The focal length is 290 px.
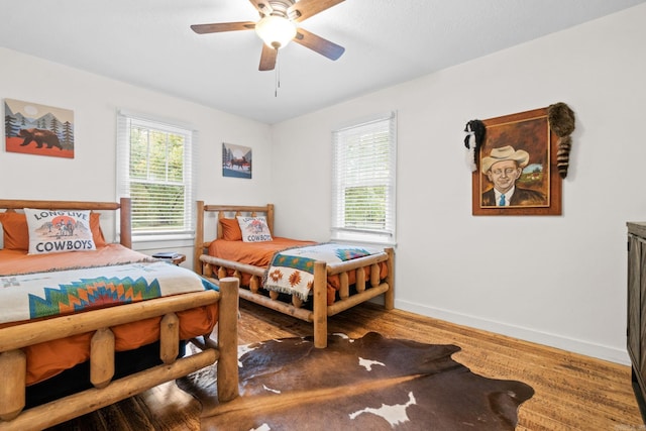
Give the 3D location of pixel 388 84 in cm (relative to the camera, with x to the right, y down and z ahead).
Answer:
(68, -137, 306)

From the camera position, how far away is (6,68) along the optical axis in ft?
7.99

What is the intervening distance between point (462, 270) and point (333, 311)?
126 cm

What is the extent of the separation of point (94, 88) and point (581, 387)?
14.8 ft

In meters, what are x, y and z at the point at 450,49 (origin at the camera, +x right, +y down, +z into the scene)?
(1.05, -1.36, 2.41)

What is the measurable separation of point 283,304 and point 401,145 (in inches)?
76.7

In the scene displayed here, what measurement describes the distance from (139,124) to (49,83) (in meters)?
0.75

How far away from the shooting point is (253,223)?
147 inches

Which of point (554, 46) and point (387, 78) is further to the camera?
point (387, 78)

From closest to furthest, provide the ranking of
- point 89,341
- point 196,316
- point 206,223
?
1. point 89,341
2. point 196,316
3. point 206,223

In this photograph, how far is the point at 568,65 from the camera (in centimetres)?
215

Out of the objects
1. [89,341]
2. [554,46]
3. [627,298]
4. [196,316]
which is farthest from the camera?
[554,46]

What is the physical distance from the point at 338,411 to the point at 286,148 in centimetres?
344

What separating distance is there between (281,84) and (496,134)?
2104 millimetres

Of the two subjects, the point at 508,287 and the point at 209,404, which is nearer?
the point at 209,404

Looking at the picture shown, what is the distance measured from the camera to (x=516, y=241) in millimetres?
2373

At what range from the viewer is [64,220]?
2.39 m

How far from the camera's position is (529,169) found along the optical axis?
229 centimetres

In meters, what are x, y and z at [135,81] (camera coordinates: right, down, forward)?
(-1.93, -1.38, 3.01)

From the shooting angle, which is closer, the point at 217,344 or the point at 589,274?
the point at 217,344

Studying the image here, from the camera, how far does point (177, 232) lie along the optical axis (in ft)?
11.4

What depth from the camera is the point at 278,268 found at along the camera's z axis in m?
2.51

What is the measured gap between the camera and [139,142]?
10.6 feet
